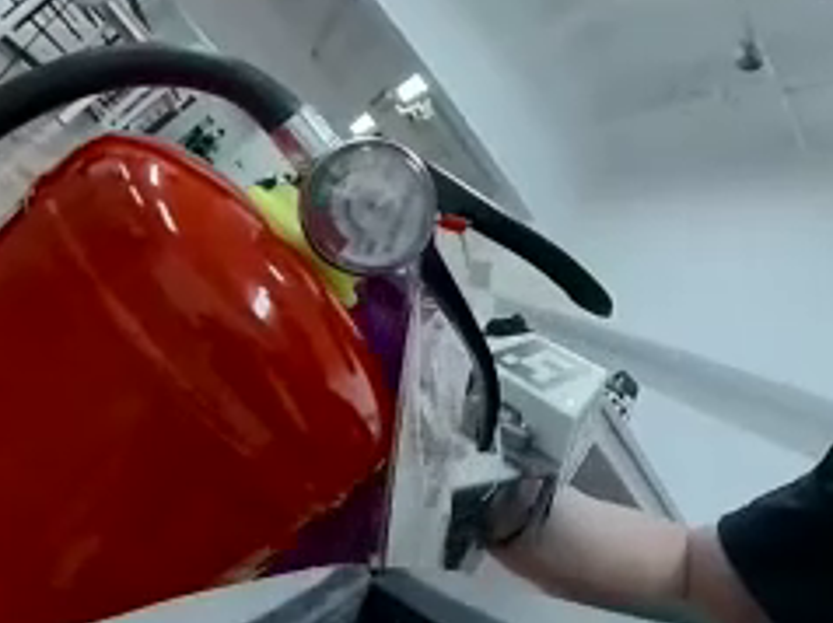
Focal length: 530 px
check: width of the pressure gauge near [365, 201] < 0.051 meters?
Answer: yes
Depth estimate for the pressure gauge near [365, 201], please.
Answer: 0.135 meters
